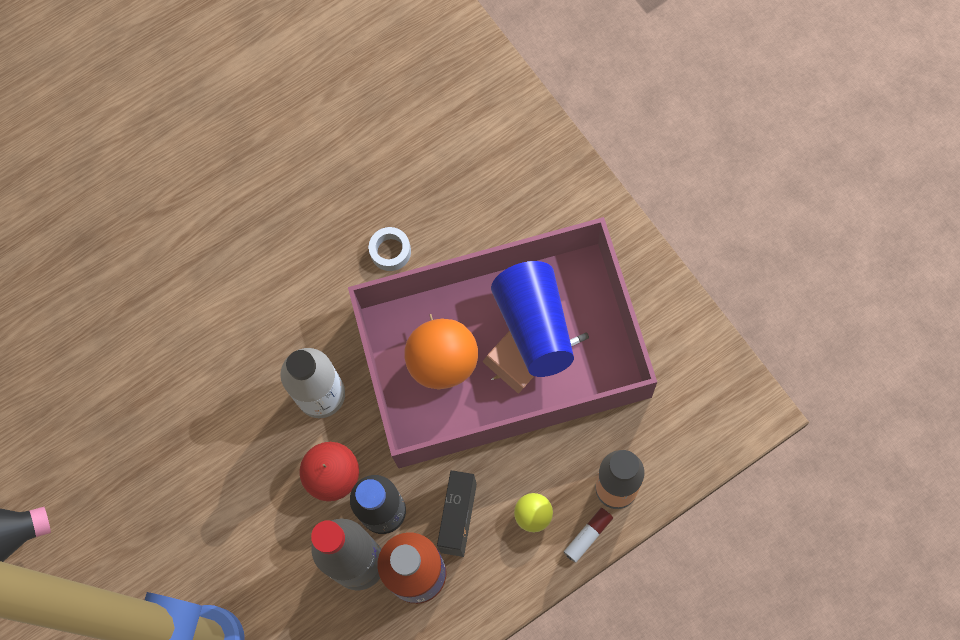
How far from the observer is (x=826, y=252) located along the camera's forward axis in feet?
8.409

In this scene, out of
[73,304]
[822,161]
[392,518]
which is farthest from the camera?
[822,161]

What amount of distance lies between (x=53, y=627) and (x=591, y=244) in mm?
752

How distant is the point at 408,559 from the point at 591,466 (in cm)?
26.5

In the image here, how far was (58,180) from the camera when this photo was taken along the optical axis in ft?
5.395

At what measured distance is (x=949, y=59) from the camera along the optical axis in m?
2.666

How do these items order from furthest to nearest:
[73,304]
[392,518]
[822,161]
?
[822,161], [73,304], [392,518]

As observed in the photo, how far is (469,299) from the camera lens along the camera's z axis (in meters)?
1.576

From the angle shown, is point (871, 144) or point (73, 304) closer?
point (73, 304)

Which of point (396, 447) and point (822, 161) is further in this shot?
point (822, 161)

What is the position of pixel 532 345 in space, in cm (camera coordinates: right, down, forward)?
(5.7, 2.8, 146.6)

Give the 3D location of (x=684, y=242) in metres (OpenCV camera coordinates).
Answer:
(0.393, -0.149, 2.581)

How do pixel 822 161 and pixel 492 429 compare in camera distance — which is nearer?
pixel 492 429

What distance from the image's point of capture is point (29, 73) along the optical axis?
1.688 metres

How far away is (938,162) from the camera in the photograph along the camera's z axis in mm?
2605

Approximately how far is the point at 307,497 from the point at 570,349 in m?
0.343

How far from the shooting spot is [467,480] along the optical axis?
144.9 cm

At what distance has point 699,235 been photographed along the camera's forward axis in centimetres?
258.4

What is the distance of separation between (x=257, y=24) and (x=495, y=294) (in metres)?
0.487

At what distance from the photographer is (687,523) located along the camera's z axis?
2.429 metres

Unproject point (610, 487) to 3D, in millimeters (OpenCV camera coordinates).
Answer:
(136, 175, 1401)

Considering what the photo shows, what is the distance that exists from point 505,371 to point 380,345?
158mm

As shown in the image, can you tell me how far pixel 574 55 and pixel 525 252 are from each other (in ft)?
4.102
